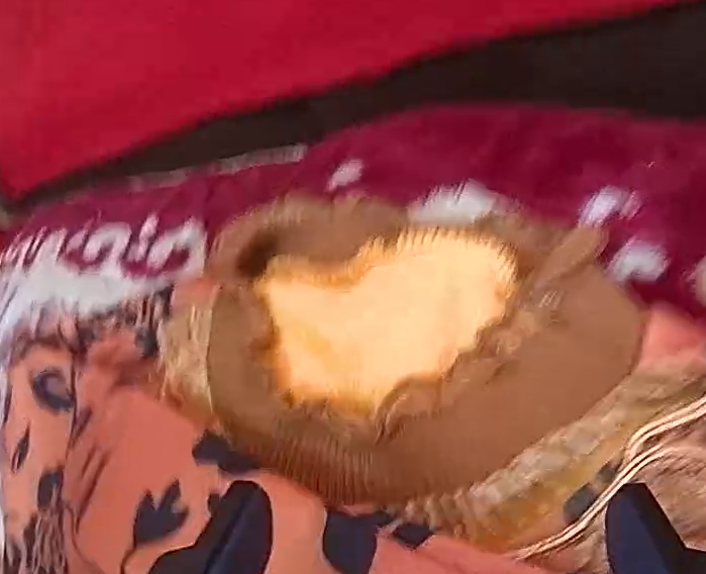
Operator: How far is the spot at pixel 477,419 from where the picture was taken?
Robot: Around 0.152 m.
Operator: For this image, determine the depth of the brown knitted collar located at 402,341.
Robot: Around 0.179 m.
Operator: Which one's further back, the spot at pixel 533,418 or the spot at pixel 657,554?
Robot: The spot at pixel 533,418.
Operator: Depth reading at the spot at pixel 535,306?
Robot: Around 0.161 m.
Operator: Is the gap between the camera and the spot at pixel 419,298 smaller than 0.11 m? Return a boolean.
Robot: False
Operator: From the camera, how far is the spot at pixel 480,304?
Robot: Around 0.170 m.
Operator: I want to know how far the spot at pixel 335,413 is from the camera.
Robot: Around 0.178 m.
